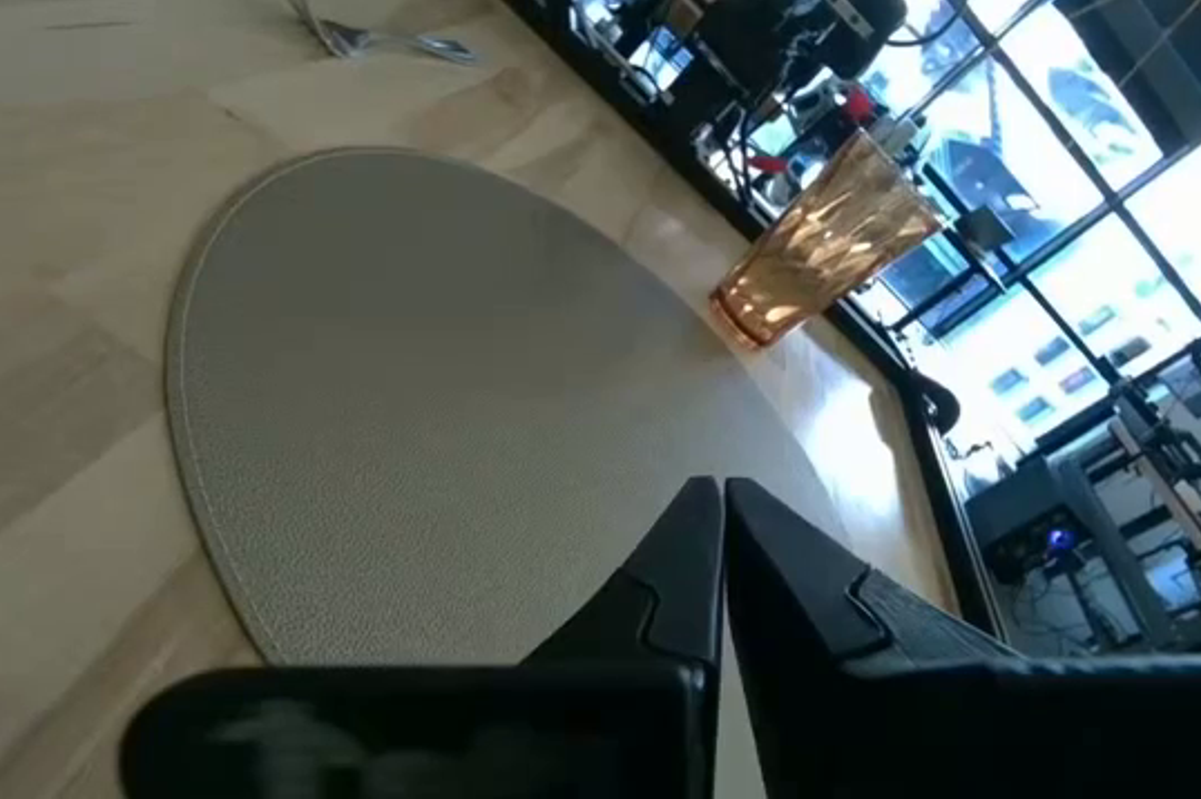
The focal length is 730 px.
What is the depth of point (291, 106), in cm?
32.4
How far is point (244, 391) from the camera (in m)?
0.219
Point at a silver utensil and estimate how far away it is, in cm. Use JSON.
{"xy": [347, 41], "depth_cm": 39.7}
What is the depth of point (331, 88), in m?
0.357
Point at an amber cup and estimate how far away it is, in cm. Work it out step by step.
Position in the image: (858, 219)
Edges: (783, 214), (850, 289)
Span in pixels = sqrt((850 - 783)^2 + (289 - 214)^2) = 101 px
Actual span: about 7.0 cm
Distance from the camera = focal length * actual span / span in pixels = 730 * 7.0 / 101 = 50.6 cm
